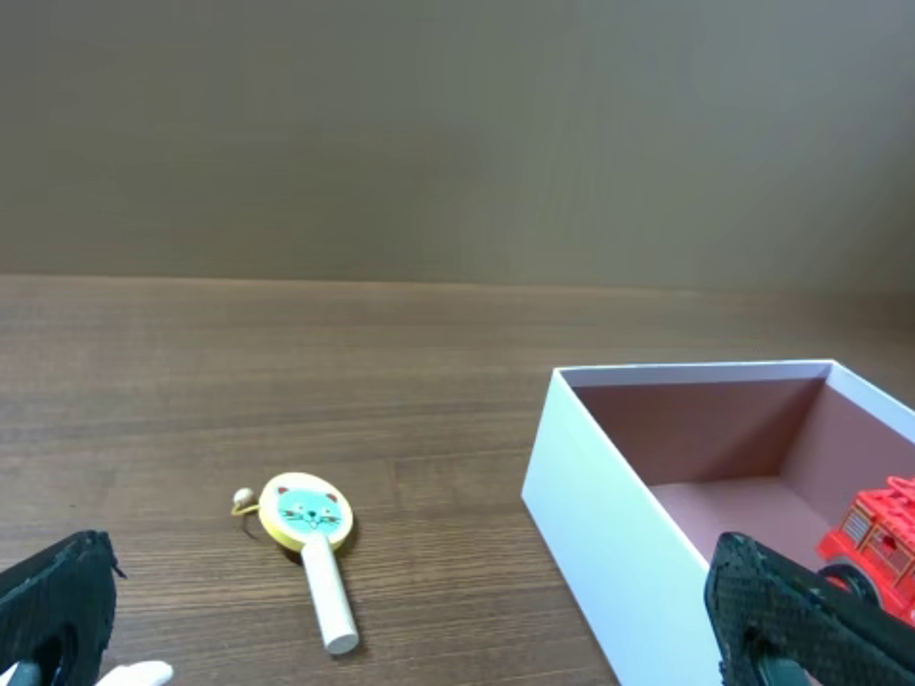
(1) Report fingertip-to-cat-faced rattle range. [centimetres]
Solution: 23.0 cm
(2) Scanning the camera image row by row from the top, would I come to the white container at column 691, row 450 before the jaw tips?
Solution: Yes
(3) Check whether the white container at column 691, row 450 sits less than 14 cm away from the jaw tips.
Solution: No
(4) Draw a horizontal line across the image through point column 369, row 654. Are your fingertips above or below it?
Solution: Above
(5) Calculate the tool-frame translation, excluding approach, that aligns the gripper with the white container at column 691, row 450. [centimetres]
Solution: Right 16.9 cm; down 15.4 cm
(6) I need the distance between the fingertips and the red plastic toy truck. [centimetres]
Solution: 29.1 cm
